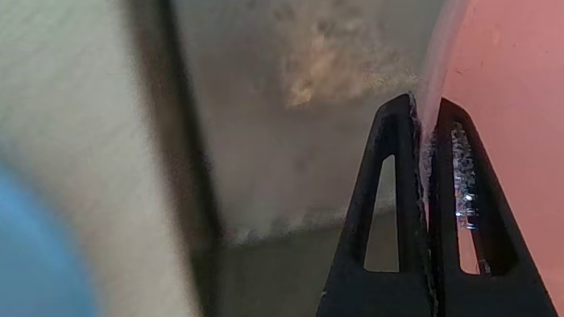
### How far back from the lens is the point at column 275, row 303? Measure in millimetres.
about 396 millimetres

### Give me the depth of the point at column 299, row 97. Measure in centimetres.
about 50.9 centimetres

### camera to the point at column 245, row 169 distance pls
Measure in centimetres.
about 51.1 centimetres

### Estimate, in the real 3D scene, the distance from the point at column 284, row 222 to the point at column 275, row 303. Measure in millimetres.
about 134 millimetres

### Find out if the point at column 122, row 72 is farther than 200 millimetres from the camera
yes

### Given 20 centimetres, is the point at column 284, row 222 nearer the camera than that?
no

